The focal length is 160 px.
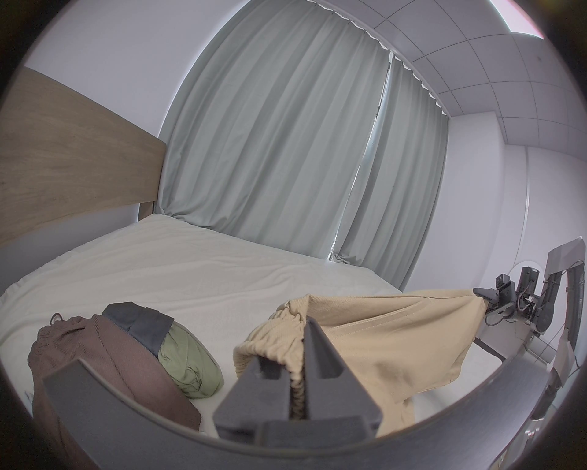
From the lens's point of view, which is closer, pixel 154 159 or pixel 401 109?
pixel 154 159

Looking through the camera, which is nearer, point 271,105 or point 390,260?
point 271,105

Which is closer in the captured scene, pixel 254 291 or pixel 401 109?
pixel 254 291

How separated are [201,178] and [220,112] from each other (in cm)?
47.1

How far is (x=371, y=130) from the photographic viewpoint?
118.9 centimetres

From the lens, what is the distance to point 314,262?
47.39 inches

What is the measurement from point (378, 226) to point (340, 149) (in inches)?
32.66

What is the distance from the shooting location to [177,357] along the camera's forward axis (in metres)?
0.188

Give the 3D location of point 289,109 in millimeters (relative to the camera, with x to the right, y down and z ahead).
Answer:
(-26, -919, 968)

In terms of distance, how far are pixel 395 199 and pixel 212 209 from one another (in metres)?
1.686

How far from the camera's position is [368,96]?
3.567 feet

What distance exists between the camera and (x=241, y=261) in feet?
2.460

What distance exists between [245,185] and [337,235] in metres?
0.879

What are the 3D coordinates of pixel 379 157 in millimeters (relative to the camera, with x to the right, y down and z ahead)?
(792, -712, 1253)

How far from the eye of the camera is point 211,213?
3.334 feet

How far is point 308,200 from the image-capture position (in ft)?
3.955

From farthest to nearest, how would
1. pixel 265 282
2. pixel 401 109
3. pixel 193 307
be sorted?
pixel 401 109, pixel 265 282, pixel 193 307

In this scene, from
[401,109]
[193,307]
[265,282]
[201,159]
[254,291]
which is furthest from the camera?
[401,109]

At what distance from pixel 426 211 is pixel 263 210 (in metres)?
1.951

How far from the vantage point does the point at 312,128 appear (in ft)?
3.455

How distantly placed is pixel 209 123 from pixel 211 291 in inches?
40.95

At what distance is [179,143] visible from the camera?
812 mm

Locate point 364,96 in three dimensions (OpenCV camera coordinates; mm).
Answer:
(643, -1259, 1070)
